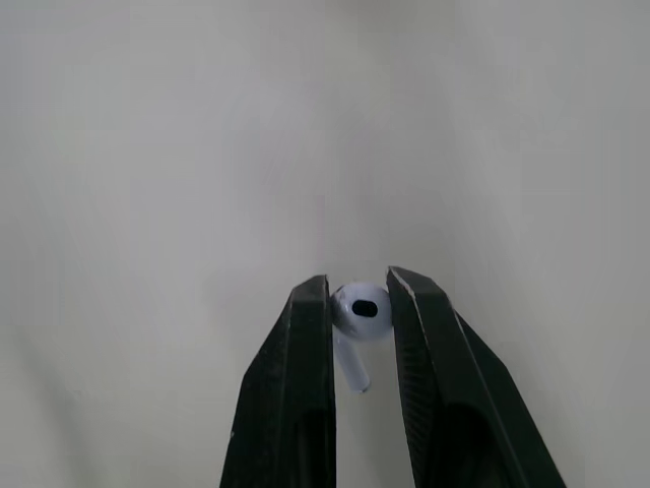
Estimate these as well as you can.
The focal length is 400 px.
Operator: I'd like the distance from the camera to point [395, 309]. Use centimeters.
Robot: 8.9 cm from the camera.
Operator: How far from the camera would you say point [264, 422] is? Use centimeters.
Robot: Point [264, 422] sits about 6.1 cm away.
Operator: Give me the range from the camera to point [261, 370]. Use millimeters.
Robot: 68 mm or so.
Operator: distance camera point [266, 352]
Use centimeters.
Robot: Estimated at 7.1 cm.
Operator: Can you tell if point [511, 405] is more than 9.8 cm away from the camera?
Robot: Nope.
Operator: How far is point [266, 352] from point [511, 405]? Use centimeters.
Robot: They're about 4.1 cm apart.
